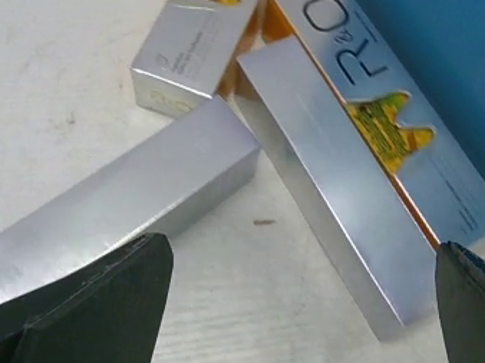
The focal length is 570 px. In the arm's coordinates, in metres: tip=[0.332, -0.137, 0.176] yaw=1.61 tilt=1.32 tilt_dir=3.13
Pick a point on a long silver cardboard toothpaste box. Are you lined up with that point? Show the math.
Long silver cardboard toothpaste box: at (366, 230)
Spot straight below the gripper: (251, 345)
Error right in the image ≈ 0.051 m
Error up in the image ≈ 0.052 m
Image right, in the arm's axes = (cos(yaw), sin(yaw)) = (cos(1.61), sin(1.61)) = (-0.039, 0.999)
Image up, in the arm's axes = (-sin(yaw), cos(yaw)) = (-0.999, -0.039)
Move = error right × image right + error up × image up = 0.051 × (-0.039, 0.999) + 0.052 × (-0.999, -0.039) = (-0.054, 0.049) m
Goal = tip + move = (0.332, -0.137) + (-0.054, 0.049) = (0.278, -0.088) m
Distance to move = √((-0.054)² + 0.049²) = 0.073 m
Lined up (within 0.02 m)? 0.073 ≥ 0.02, so no
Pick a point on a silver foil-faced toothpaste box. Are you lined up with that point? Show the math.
Silver foil-faced toothpaste box: at (210, 22)
Spot straight below the gripper: (251, 345)
Error right in the image ≈ -0.037 m
Error up in the image ≈ 0.168 m
Image right, in the arm's axes = (cos(yaw), sin(yaw)) = (cos(1.61), sin(1.61)) = (-0.039, 0.999)
Image up, in the arm's axes = (-sin(yaw), cos(yaw)) = (-0.999, -0.039)
Move = error right × image right + error up × image up = -0.037 × (-0.039, 0.999) + 0.168 × (-0.999, -0.039) = (-0.166, -0.044) m
Goal = tip + move = (0.332, -0.137) + (-0.166, -0.044) = (0.166, -0.181) m
Distance to move = √((-0.166)² + (-0.044)²) = 0.172 m
Lined up (within 0.02 m)? 0.172 ≥ 0.02, so no
